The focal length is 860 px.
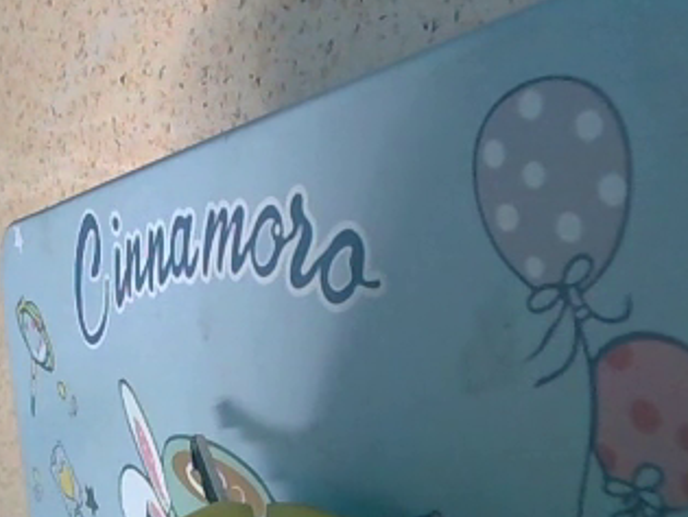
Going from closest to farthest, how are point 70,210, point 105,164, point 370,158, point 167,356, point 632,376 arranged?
point 632,376
point 370,158
point 167,356
point 70,210
point 105,164

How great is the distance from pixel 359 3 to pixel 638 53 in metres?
0.142

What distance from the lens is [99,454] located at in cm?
15.0

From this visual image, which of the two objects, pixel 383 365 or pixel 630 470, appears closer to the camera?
pixel 630 470

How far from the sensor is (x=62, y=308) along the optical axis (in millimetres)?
158

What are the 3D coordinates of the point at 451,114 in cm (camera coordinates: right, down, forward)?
(1.0, -1.3, 7.9)

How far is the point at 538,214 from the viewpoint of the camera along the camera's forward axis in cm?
7.2

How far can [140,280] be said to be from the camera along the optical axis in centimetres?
13.1

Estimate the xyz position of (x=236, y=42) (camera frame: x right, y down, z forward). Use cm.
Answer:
(-3.1, -6.2, 24.0)

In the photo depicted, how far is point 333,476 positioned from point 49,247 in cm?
9.1

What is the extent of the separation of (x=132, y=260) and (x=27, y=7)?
11.24 inches

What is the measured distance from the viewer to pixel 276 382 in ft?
0.341

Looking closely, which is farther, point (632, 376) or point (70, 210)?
point (70, 210)

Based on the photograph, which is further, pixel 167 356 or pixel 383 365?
pixel 167 356

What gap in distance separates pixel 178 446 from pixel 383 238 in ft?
0.186

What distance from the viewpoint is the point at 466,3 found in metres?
0.174

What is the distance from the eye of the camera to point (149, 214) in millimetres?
128

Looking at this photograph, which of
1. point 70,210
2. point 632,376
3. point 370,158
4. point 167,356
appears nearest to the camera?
point 632,376

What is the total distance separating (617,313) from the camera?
0.067m

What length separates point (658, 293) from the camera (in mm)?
64

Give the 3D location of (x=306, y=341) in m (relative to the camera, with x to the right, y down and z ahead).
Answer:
(-0.004, 0.009, 0.099)

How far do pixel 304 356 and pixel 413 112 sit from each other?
0.032 metres

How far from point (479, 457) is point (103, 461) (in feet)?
0.295
